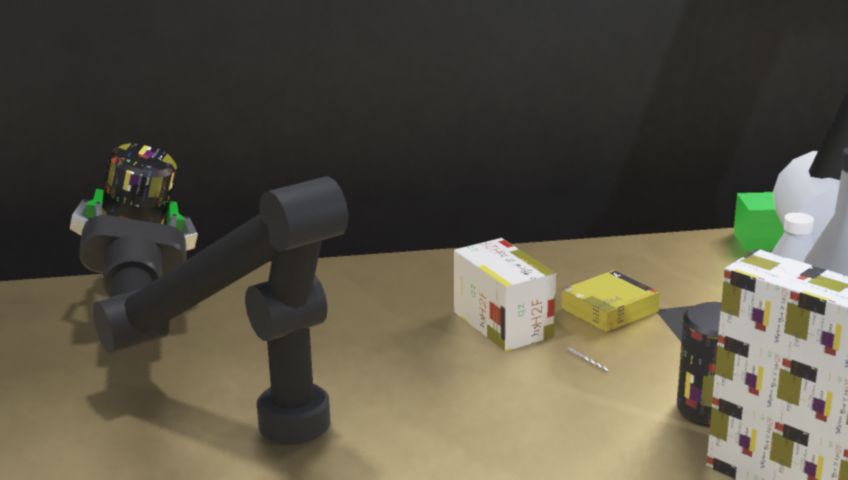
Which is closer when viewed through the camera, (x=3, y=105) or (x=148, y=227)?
(x=148, y=227)

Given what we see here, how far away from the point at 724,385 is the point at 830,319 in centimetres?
13.8

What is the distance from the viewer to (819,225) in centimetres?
137.8

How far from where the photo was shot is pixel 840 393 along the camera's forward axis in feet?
3.484

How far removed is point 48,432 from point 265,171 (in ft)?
2.062

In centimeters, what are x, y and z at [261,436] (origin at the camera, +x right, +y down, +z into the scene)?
(-16.6, 20.1, 125.5)

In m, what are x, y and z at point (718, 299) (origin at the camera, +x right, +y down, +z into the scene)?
(0.365, 0.074, 1.519)

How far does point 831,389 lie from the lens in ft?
3.501

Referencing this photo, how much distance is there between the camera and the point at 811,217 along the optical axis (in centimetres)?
133.2

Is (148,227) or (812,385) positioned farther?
(148,227)

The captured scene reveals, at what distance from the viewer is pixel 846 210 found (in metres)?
1.135

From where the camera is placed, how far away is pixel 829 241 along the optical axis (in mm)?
1148

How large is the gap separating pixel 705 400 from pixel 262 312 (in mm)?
455

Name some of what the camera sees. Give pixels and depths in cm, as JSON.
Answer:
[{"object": "jar", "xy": [138, 183], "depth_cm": 146.5}, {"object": "cube", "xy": [757, 221], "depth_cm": 163.2}]

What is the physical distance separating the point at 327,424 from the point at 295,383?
62 millimetres

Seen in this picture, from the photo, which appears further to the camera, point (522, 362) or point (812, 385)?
point (522, 362)

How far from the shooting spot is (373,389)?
1337mm

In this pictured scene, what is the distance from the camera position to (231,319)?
1.493m
